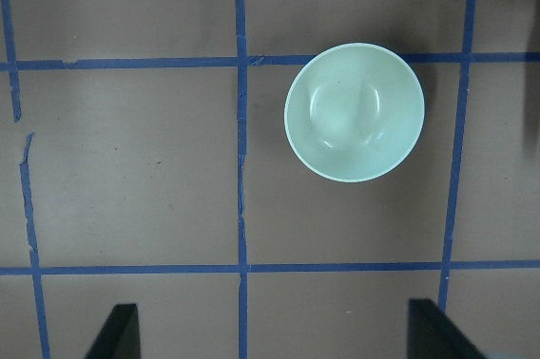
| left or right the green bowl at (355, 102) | right |
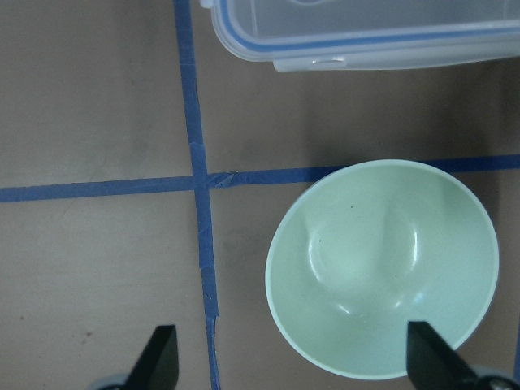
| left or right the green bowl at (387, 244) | right |
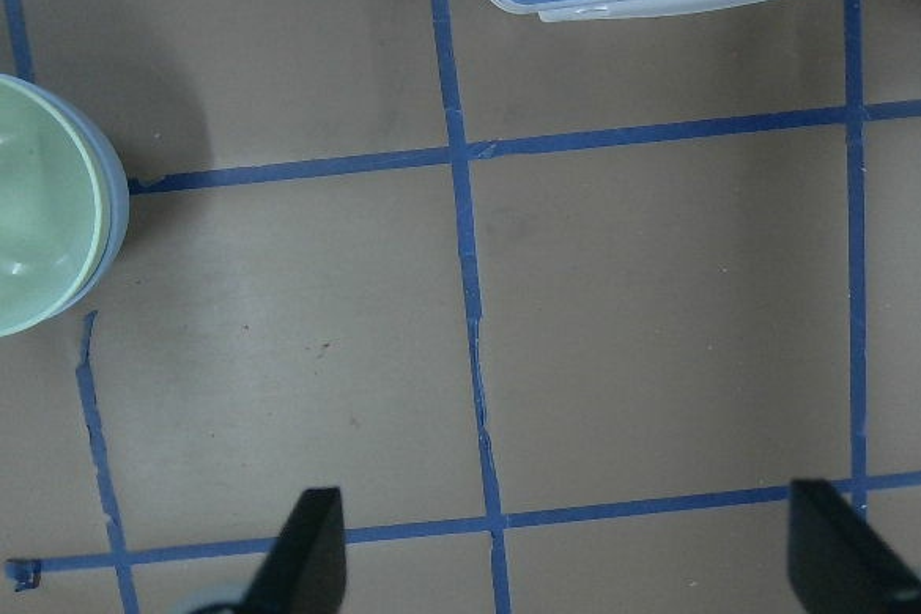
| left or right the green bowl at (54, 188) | left |
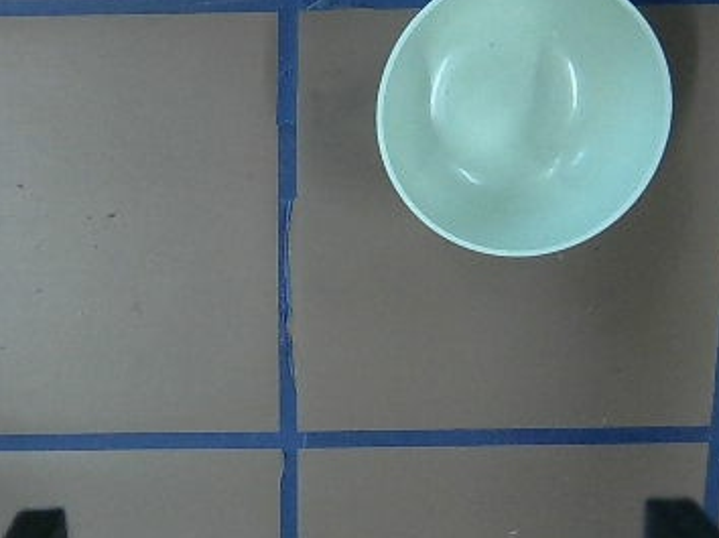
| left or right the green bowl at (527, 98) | right |
